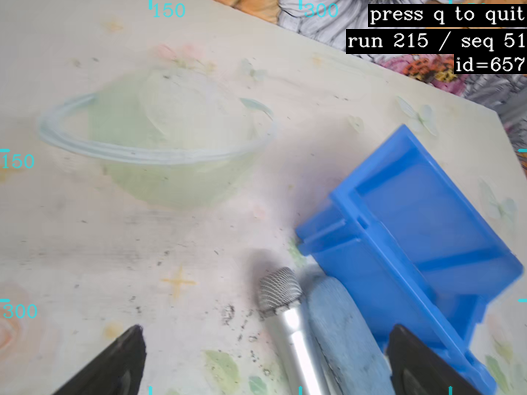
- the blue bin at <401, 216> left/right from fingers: 189 mm right.
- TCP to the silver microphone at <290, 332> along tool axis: 97 mm.
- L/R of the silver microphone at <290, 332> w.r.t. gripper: Right.
